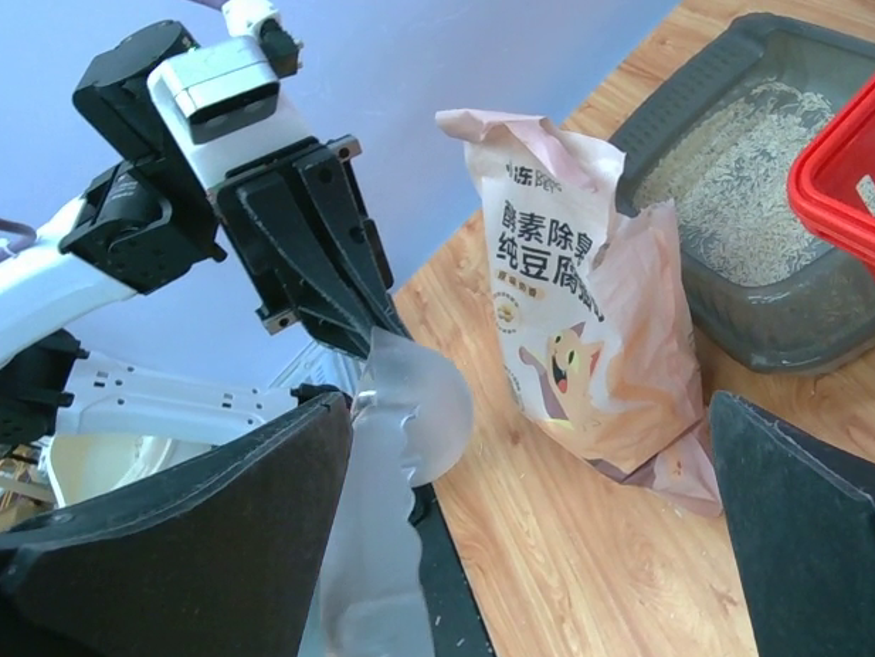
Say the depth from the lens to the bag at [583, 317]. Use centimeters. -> approx. 46.3 cm
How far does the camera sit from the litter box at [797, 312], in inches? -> approx. 15.9 in
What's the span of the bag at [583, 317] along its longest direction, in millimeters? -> approx. 298 mm
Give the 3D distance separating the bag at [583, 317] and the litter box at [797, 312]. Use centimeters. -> approx. 15.0 cm
